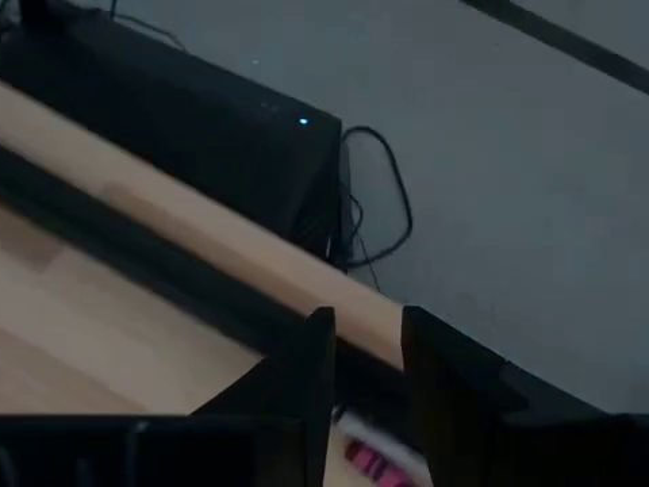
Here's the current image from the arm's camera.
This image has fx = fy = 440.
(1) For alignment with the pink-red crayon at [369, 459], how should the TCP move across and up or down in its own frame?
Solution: Right by 0.004m and down by 0.072m.
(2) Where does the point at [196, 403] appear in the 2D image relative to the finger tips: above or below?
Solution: Below.
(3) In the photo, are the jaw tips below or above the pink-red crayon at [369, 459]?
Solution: Above.
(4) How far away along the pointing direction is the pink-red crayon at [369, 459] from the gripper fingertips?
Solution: 0.025m.
